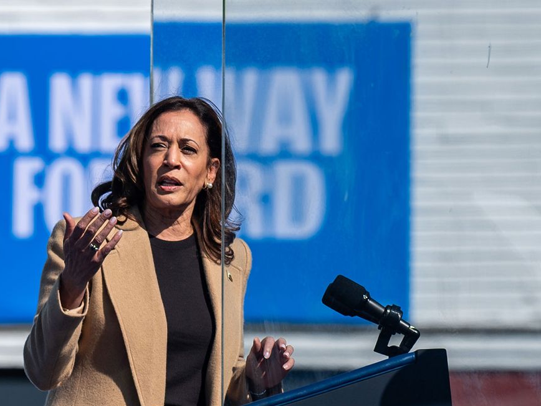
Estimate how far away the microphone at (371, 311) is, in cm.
988.3
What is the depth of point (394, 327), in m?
9.847
